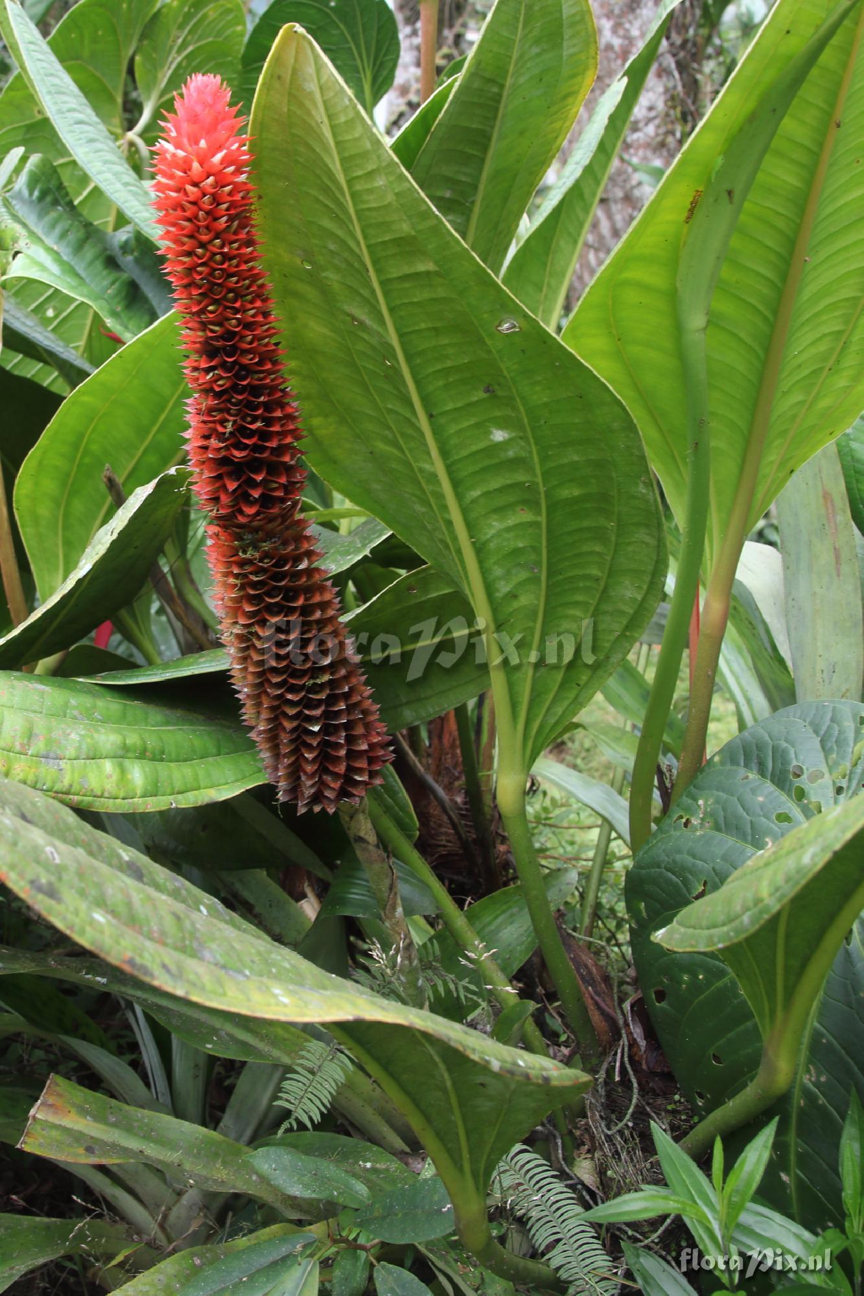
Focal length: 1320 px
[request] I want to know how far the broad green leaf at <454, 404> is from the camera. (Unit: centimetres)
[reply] 73.3 cm
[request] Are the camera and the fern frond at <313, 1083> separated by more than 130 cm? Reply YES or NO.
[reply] NO
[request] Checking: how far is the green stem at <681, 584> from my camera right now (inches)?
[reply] 32.8 in
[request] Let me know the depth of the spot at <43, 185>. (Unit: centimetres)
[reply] 103.7 cm
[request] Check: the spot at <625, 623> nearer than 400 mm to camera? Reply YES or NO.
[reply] NO
